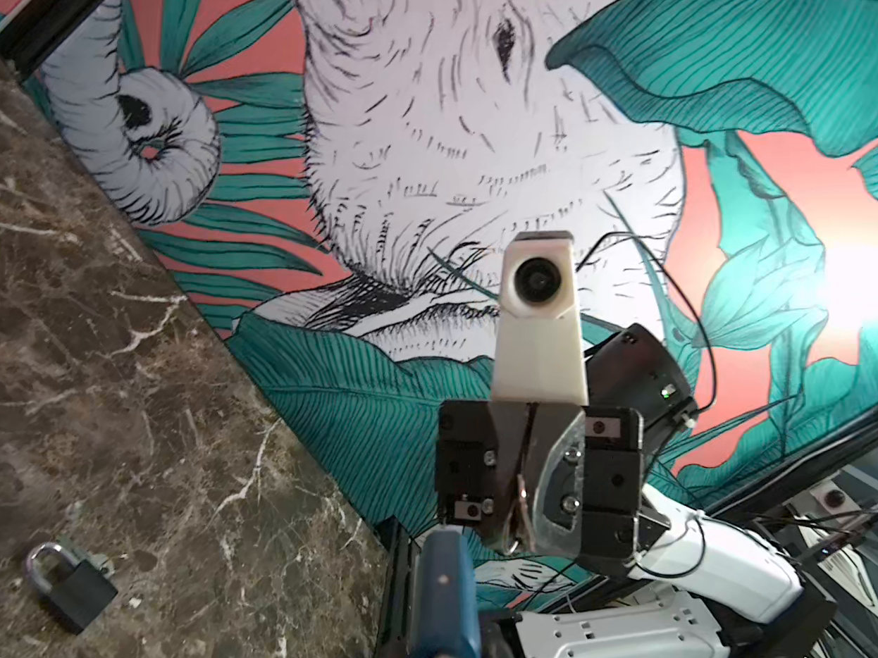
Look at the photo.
**Question:** To put the black padlock at the image centre by sliding the object itself, should it move right or left?
**Answer:** Right

**Question:** Would swinging the camera right bring the black padlock closer to the middle of the image?
**Answer:** No

